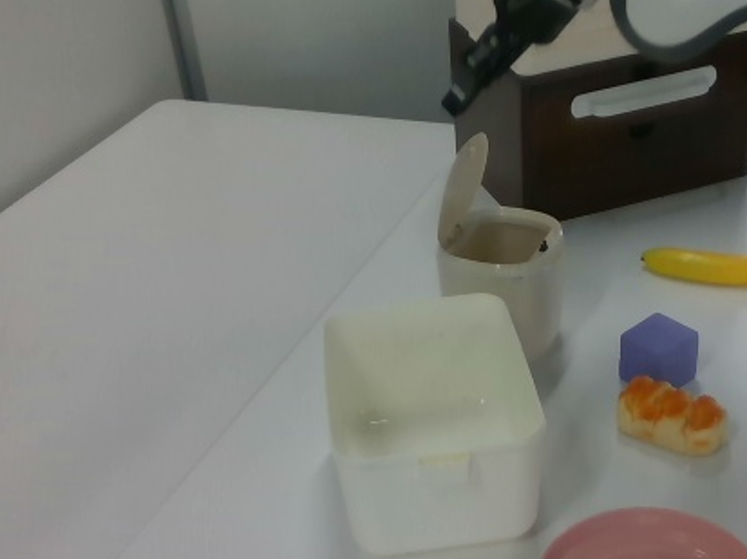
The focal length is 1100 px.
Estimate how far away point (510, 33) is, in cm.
102.5
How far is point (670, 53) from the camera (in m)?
0.888
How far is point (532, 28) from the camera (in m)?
1.016
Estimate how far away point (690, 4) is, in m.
0.851
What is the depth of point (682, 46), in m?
0.878
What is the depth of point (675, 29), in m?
0.866
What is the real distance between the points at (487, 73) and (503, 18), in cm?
6.8
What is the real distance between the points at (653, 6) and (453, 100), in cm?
30.0
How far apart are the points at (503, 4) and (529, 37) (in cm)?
3.7
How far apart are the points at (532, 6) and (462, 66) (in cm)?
8.8
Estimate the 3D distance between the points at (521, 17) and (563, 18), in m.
0.038
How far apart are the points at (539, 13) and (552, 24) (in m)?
0.018
